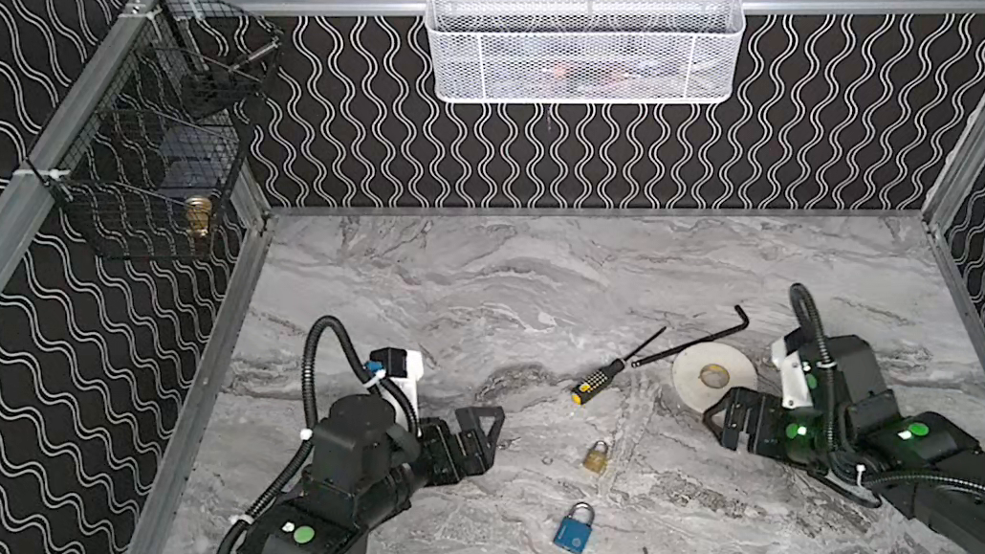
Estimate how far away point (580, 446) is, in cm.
95.5
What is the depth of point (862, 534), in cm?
88.1
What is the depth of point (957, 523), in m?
0.540
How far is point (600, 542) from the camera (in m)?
0.875
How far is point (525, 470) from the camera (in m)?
0.936
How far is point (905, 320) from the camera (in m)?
1.084
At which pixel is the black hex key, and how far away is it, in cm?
(738, 310), 109.7 cm
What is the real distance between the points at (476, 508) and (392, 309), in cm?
34.9
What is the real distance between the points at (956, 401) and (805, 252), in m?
0.317
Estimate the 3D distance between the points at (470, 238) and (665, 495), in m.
0.526
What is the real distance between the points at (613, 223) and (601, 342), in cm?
24.5
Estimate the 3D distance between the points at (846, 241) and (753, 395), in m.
0.544
